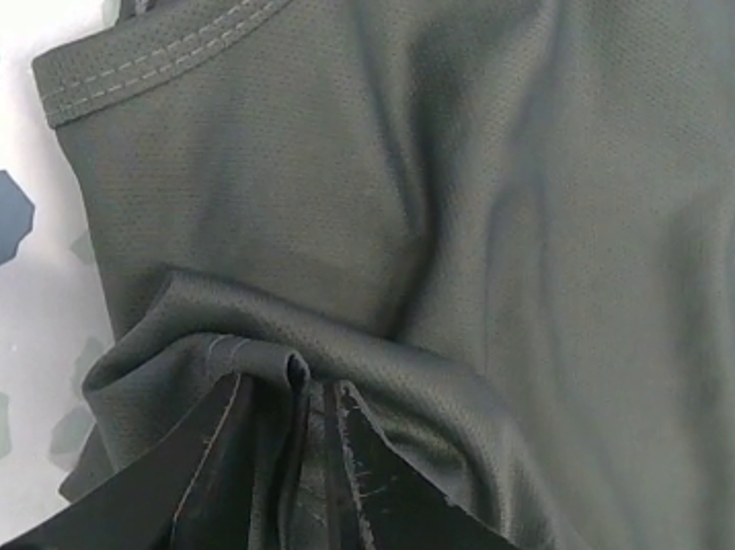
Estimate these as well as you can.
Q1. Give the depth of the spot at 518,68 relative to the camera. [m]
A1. ~0.174 meters

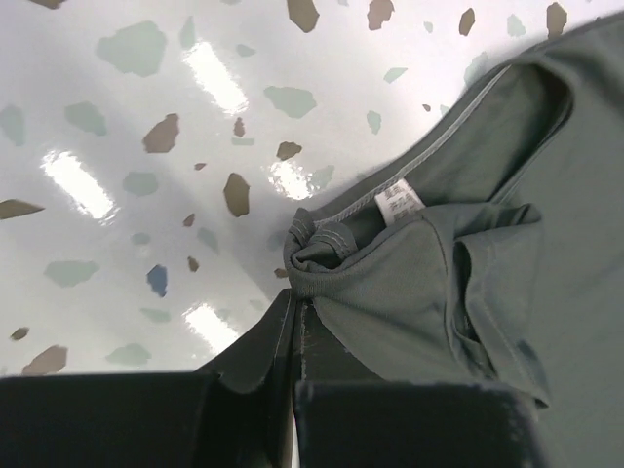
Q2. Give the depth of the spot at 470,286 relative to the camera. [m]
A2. ~0.208 meters

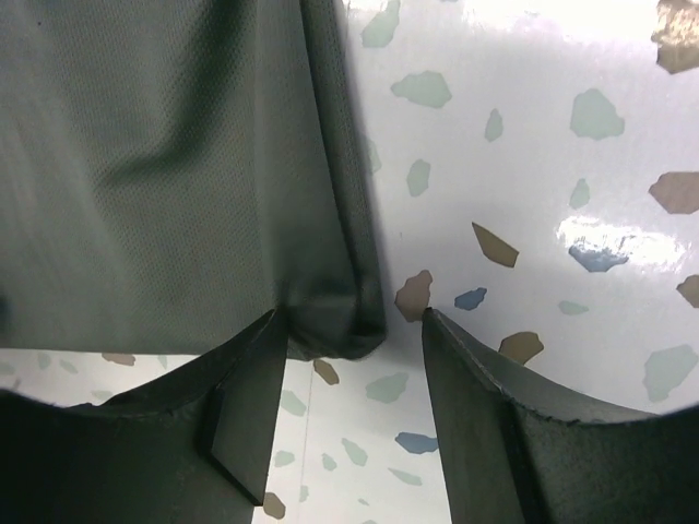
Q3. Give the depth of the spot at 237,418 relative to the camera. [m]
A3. ~0.088 meters

